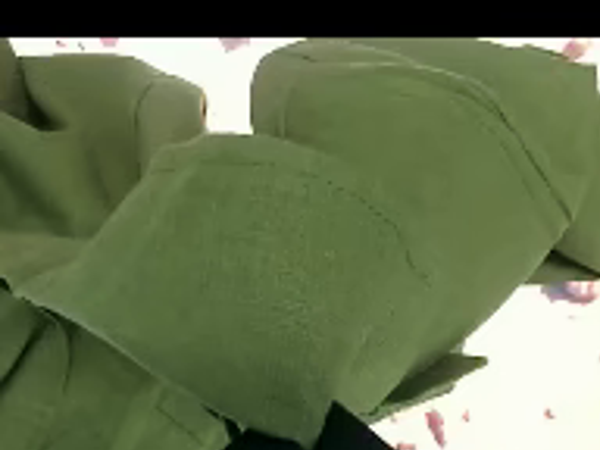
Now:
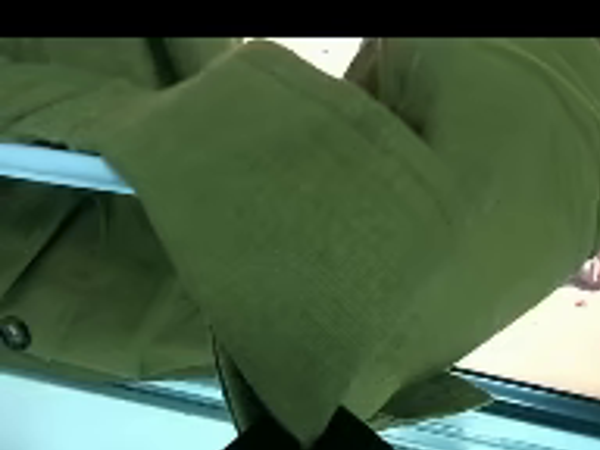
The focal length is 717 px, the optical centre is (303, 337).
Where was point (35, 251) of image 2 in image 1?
[0, 373]
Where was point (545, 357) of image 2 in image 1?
[536, 442]
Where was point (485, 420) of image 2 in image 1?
out of view
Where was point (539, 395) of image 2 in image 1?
out of view
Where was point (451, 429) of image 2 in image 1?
out of view
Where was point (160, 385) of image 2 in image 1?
out of view
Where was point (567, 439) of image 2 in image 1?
out of view
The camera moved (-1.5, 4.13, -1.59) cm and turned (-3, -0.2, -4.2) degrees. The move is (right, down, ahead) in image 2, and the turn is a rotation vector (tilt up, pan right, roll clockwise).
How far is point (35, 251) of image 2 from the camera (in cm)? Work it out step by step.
Same point in image 1: (0, 373)
Lens distortion: small
With the camera's turn undone = (0, 373) rotated by (3, 0.2, 4.2) degrees = (3, 313)
Disparity in y = 313 - 251 = 62 px
Pixels from centre = 313 - 337 = -24 px
Depth = (focal length × move down - pixels from centre × move ahead) / disparity = (717 × 4.13 - (-24) × (-1.59)) / 62 = (2961.21 - 38.16) / 62 = 2923.05 / 62 = 47.1 cm
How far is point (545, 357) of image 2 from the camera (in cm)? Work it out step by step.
Same point in image 1: (536, 442)
Lens distortion: small
With the camera's turn undone = (536, 442) rotated by (3, 0.2, 4.2) degrees = (530, 421)
Disparity in y = 421 - 357 = 64 px
Pixels from centre = 421 - 337 = 84 px
Depth = (focal length × move down - pixels from centre × move ahead) / disparity = (717 × 4.13 - 84 × (-1.59)) / 64 = (2961.21 - (-133.56)) / 64 = 3094.77 / 64 = 48.4 cm
